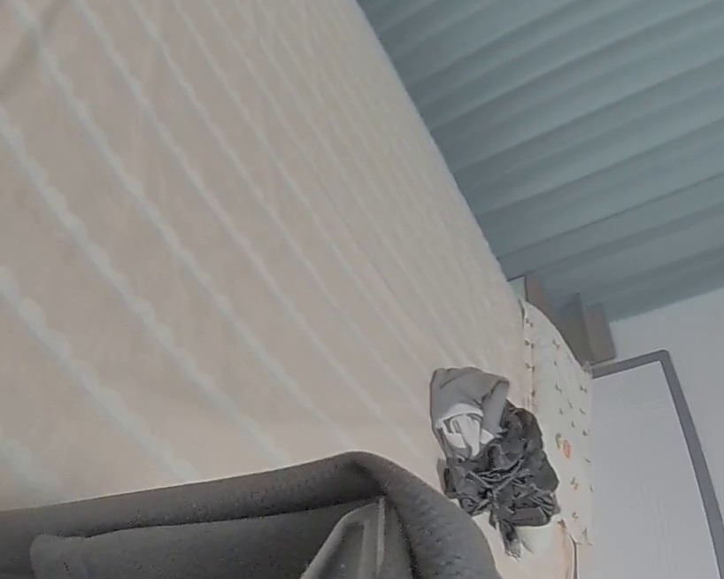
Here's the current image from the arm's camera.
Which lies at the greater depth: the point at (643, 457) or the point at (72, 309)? The point at (643, 457)
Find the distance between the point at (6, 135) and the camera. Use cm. Around 30 centimetres
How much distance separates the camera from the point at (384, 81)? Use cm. Around 112 centimetres
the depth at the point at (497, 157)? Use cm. Around 164 centimetres
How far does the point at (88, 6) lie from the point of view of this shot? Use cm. Around 39 centimetres
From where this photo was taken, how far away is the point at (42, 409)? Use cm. Around 27 centimetres
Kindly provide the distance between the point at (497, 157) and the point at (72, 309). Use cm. Around 159 centimetres
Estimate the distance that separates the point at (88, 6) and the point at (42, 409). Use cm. Around 39 centimetres
